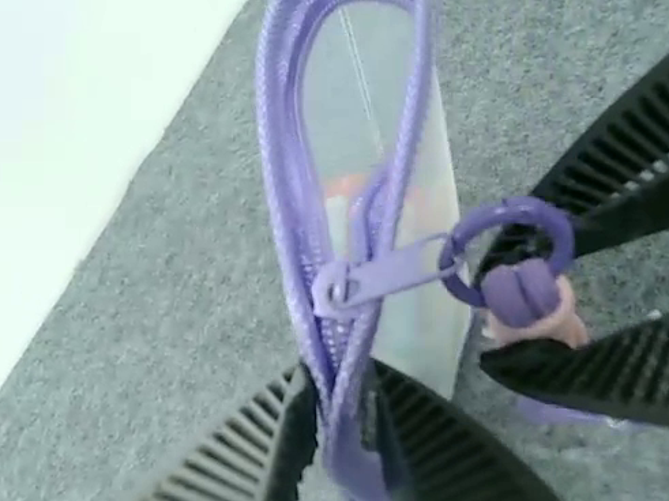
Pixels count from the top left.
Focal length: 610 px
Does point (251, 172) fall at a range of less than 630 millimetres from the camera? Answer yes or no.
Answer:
Yes.
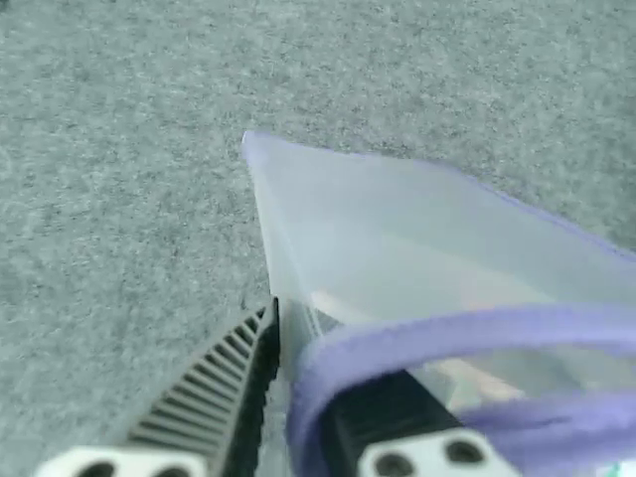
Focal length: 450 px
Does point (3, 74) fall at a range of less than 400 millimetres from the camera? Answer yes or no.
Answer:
Yes.
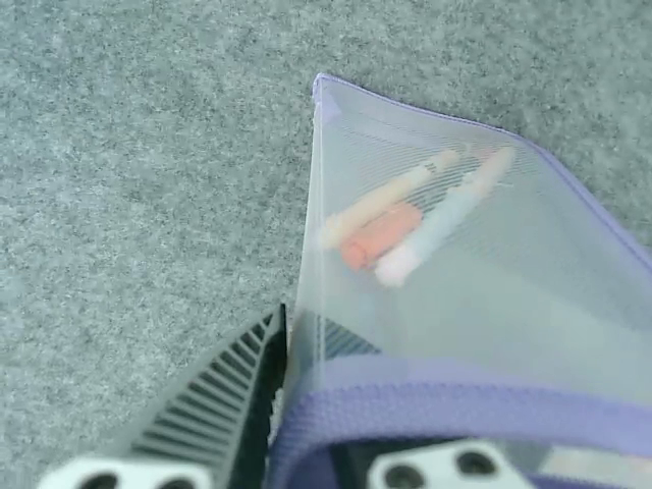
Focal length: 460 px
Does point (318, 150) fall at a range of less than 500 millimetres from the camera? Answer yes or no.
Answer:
Yes.
